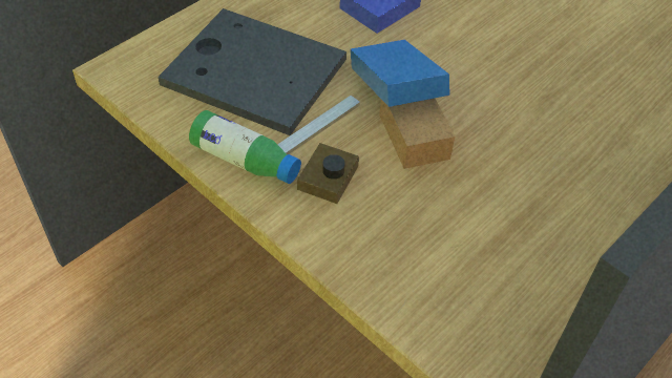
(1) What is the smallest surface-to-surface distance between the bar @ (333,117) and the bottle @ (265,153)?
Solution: 0.9 cm
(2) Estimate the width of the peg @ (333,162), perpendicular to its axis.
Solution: 2.4 cm
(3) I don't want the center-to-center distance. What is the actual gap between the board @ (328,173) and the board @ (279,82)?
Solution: 4.4 cm
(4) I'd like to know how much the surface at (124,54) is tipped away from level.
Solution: 0 deg
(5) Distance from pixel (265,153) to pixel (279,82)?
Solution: 14.3 cm
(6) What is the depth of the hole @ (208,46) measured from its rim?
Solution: 1.3 cm
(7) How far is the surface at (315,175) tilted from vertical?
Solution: 90 deg
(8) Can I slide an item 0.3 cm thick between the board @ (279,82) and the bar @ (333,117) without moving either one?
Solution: yes
